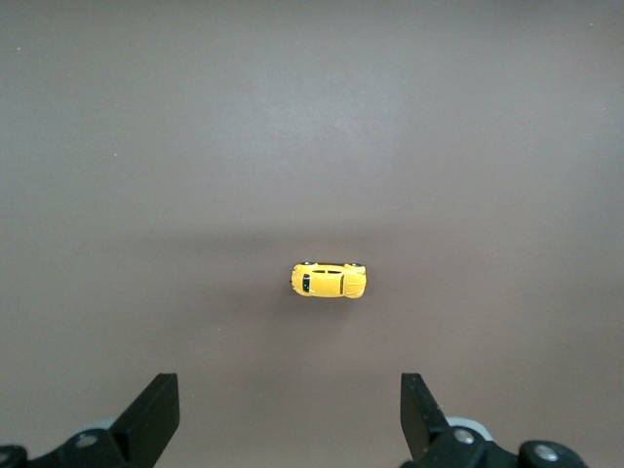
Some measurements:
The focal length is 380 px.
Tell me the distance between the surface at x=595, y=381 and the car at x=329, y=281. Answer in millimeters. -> Around 472 mm.
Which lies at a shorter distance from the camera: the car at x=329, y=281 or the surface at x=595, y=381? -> Should be the car at x=329, y=281.
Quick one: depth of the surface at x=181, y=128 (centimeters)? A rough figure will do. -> Around 51 cm.
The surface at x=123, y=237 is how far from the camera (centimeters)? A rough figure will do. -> I'd estimate 53 cm.
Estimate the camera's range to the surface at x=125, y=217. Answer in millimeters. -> 526 mm or so.
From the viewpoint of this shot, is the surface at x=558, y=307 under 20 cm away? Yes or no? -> No.
